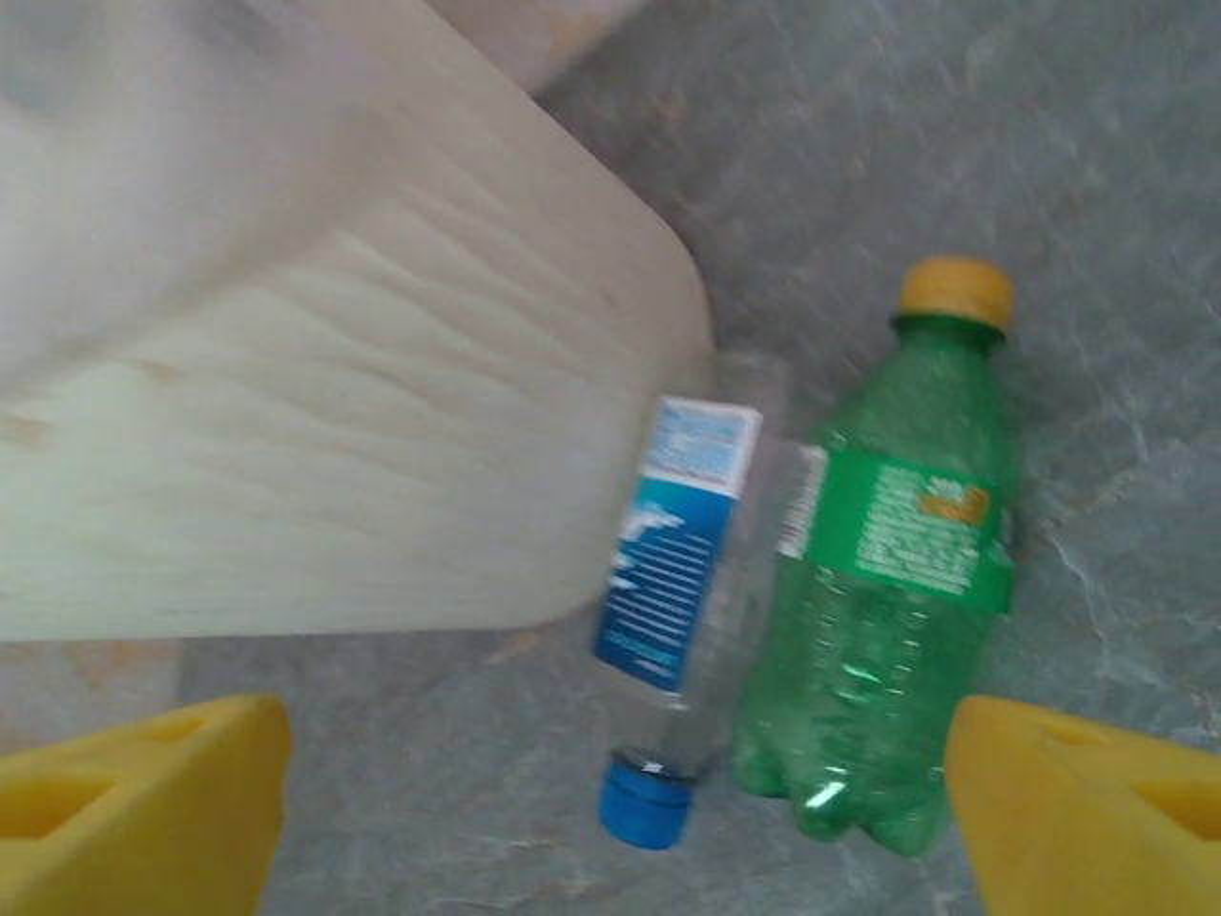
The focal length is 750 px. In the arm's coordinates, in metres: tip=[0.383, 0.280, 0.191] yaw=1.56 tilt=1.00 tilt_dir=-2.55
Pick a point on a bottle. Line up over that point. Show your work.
Bottle: pixel (897, 567)
Where the gripper would land: (1008, 710)
Gap right in the image ≈ -0.004 m
Gap up in the image ≈ 0.034 m
Image right, in the arm's axes = (cos(yaw), sin(yaw)) = (cos(1.56), sin(1.56)) = (0.011, 1.000)
Image up, in the arm's axes = (-sin(yaw), cos(yaw)) = (-1.000, 0.011)
Move = gap right × image right + gap up × image up = -0.004 × (0.011, 1.000) + 0.034 × (-1.000, 0.011) = (-0.034, -0.004) m
Target = tip + move = (0.383, 0.280) + (-0.034, -0.004) = (0.349, 0.276) m
Length of the move = √((-0.034)² + (-0.004)²) = 0.034 m
Lined up already (within 0.02 m)? 0.034 ≥ 0.02, so no
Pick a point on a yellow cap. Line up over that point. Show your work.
Yellow cap: pixel (960, 287)
Where the gripper would land: (1008, 710)
Gap right in the image ≈ 0.016 m (as if seen from straight overhead; perspective puts the point's pixel left of the landing spot)
Gap up in the image ≈ 0.113 m
Image right, in the arm's axes = (cos(yaw), sin(yaw)) = (cos(1.56), sin(1.56)) = (0.011, 1.000)
Image up, in the arm's axes = (-sin(yaw), cos(yaw)) = (-1.000, 0.011)
Move = gap right × image right + gap up × image up = 0.016 × (0.011, 1.000) + 0.113 × (-1.000, 0.011) = (-0.113, 0.017) m
Target = tip + move = (0.383, 0.280) + (-0.113, 0.017) = (0.270, 0.297) m
Length of the move = √((-0.113)² + 0.017²) = 0.114 m
Lined up already (within 0.02 m)? 0.114 ≥ 0.02, so no
